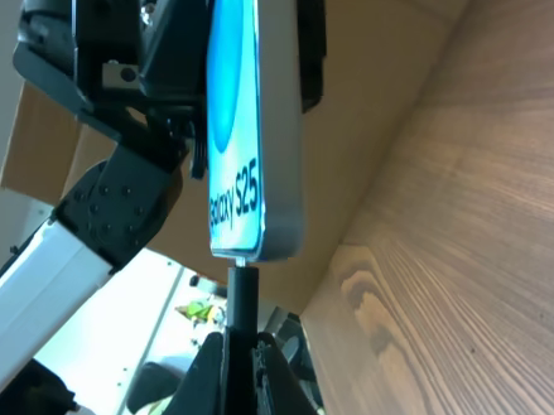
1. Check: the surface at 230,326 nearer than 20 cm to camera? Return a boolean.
True
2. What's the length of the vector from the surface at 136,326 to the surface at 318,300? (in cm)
~259.0 cm.
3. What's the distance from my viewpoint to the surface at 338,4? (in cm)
~78.1 cm.
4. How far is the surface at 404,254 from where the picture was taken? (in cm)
~64.4 cm.
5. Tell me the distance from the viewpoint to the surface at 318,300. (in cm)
~88.6 cm.
